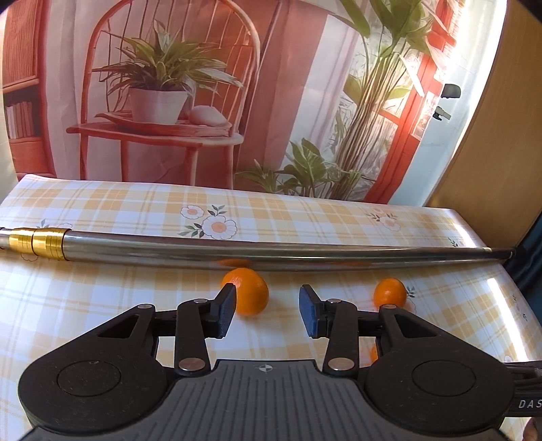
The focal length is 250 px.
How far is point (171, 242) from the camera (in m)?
0.209
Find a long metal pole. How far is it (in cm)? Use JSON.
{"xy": [59, 244], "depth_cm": 17.2}
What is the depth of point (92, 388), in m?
0.042
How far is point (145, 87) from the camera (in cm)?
45.6
